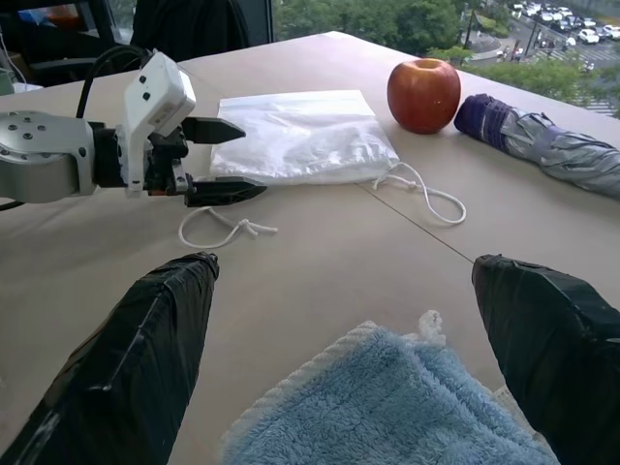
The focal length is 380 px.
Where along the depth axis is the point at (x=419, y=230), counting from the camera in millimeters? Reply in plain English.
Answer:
Its depth is about 331 mm.
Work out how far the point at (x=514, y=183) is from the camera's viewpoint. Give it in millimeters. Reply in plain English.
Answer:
Depth: 385 mm.
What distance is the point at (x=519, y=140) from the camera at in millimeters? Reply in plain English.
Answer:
Estimated at 401 mm.
